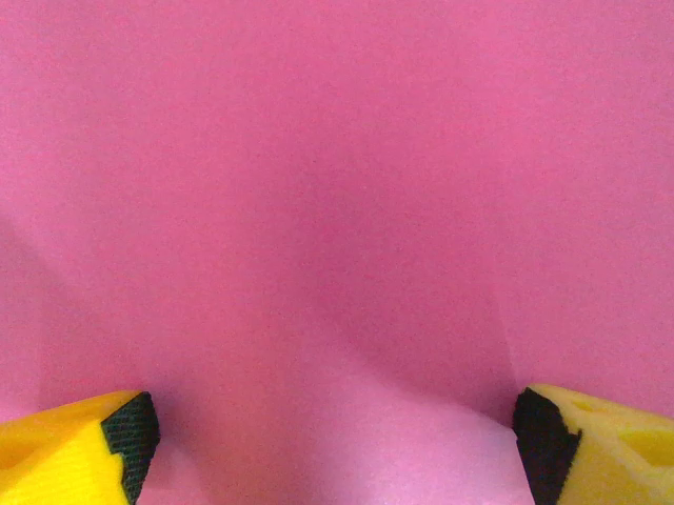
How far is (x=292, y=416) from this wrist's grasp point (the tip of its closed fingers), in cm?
1.0

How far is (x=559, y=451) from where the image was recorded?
0.074 metres

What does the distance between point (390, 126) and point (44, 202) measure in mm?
75

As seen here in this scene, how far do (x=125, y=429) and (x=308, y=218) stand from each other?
0.181 ft

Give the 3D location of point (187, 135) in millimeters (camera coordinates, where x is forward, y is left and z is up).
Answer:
(86, 30, 25)

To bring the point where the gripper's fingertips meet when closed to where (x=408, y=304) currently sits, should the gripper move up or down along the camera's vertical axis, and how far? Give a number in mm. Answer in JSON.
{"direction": "up", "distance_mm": 24}

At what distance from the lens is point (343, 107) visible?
0.279 ft

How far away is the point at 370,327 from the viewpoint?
89 mm

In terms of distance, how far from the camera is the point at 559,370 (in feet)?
0.296

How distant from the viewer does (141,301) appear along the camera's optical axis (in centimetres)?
8.9

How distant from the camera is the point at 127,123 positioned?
0.280ft

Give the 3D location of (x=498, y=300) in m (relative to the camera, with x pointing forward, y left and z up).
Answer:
(0.089, -0.036, -0.010)

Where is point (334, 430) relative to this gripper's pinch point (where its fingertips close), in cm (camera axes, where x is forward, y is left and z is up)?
(-0.2, 0.1, -0.5)

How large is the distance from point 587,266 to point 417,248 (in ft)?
0.120

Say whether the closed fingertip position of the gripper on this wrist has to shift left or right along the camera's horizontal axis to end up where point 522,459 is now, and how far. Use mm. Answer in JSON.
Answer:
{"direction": "right", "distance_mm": 40}

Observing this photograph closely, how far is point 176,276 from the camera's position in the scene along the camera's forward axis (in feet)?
0.290

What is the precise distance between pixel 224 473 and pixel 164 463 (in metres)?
0.014

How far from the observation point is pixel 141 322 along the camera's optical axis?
0.090 meters

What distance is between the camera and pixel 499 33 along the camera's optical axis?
8.3cm

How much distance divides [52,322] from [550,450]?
0.106 m

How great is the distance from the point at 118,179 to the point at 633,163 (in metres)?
0.108

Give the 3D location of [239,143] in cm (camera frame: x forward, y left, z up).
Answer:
(8.6, 1.9, 2.3)
